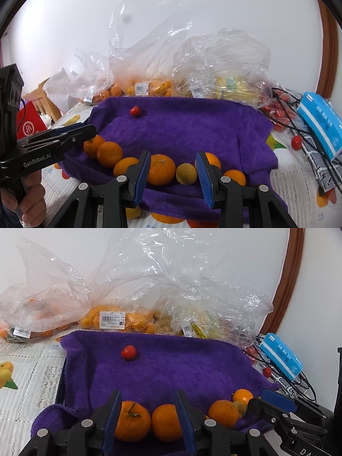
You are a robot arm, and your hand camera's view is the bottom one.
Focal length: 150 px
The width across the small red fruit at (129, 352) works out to 2.5 centimetres.
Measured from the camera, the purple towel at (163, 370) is 25.1 centimetres away.
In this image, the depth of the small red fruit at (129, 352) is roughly 24.6 centimetres.
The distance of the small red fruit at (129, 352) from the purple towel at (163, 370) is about 6.4 centimetres.
